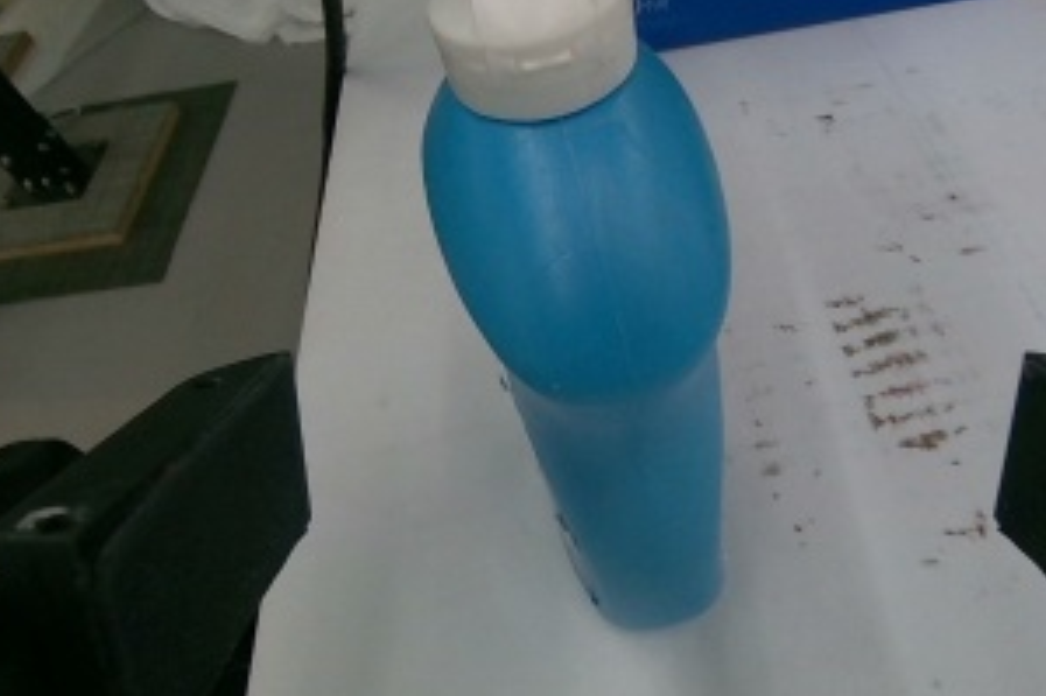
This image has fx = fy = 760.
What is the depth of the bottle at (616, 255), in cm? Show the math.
Actual size ≈ 4.7 cm
Endpoints: (466, 306), (725, 220)
Apparent size = √((725 − 466)² + (306 − 220)²) = 273 px
Depth = focal length × actual size / apparent size = 760 × 4.7 / 273 = 13.1 cm
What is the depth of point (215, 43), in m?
1.900
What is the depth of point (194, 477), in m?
0.069
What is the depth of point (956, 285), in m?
0.301
